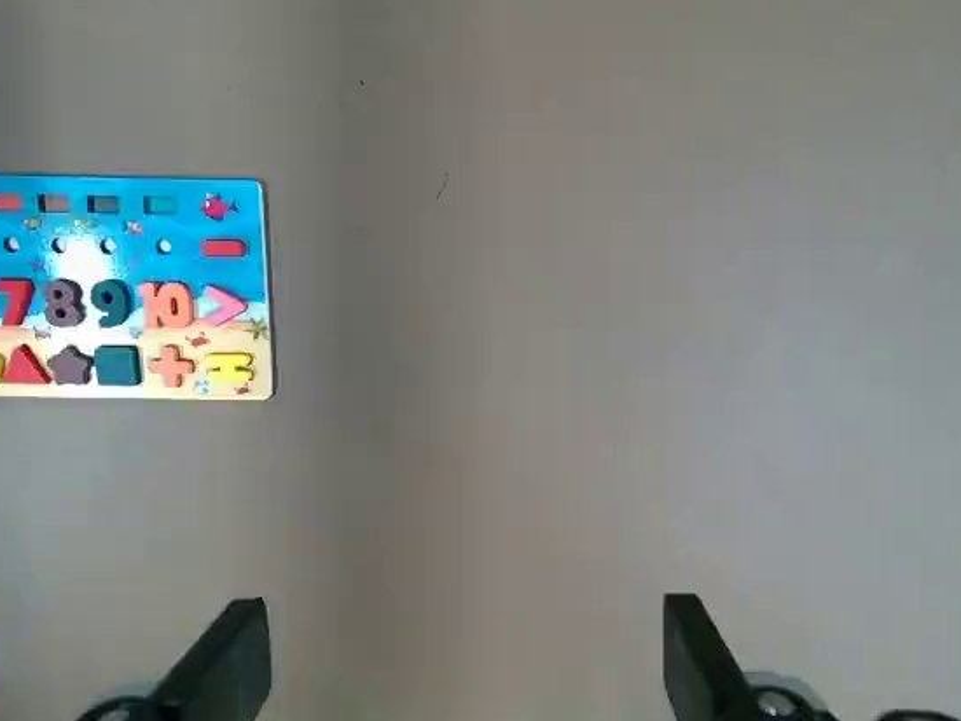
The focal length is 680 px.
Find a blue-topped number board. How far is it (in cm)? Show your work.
Location: (96, 285)
Opposite edges: (108, 397), (112, 177)
Span in pixels = √((112 − 108)² + (397 − 177)²) = 220 px
True span ≈ 17.8 cm
Depth = focal length × true span ÷ span in pixels = 680 × 17.8 ÷ 220 = 55.0 cm
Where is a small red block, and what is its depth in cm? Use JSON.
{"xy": [23, 369], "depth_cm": 55.3}
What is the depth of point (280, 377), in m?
0.560
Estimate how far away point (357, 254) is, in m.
0.541
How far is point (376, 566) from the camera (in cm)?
59.2
